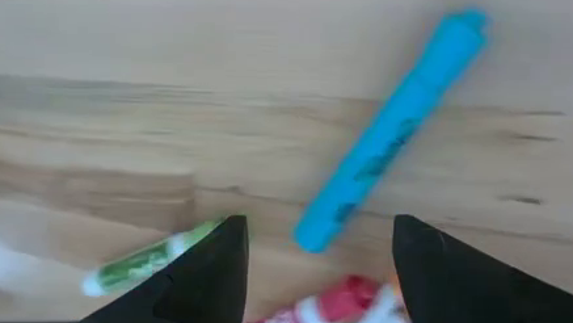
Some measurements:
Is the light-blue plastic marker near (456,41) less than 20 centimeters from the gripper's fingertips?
yep
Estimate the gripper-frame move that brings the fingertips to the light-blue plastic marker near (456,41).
right 5.0 centimeters; up 4.1 centimeters; forward 5.5 centimeters
